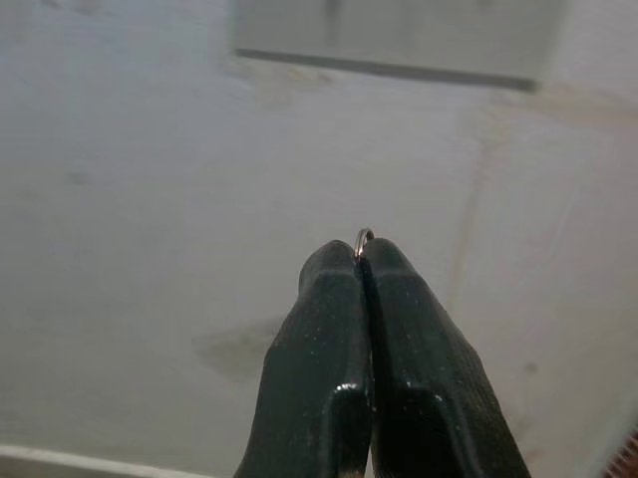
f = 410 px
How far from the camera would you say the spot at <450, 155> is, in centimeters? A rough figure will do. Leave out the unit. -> 43
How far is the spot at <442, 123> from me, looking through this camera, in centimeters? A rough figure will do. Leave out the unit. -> 41
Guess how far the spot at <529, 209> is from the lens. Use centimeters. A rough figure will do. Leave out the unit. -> 45
